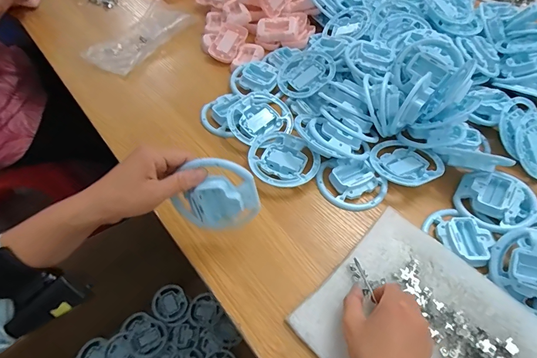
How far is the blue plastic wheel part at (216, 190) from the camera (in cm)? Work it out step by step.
Edges: (171, 199), (259, 199)
Physical span ≈ 9.9 cm
Span in pixels = 259 - 171 = 88 px
Focal length ≈ 330 px
Distance from the camera = focal length · physical span / span in pixels = 330 · 9.9 / 88 = 37.1 cm
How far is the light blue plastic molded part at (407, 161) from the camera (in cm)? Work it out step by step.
Edges: (371, 149), (442, 175)
Physical span ≈ 11.5 cm
Span in pixels = √((442 - 371)² + (175 - 149)²) = 76 px
Distance from the camera = focal length · physical span / span in pixels = 330 · 11.5 / 76 = 49.9 cm
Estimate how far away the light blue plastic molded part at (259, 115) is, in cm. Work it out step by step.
Edges: (226, 118), (292, 118)
Physical span ≈ 10.8 cm
Span in pixels = 292 - 226 = 66 px
Distance from the camera = focal length · physical span / span in pixels = 330 · 10.8 / 66 = 54.0 cm
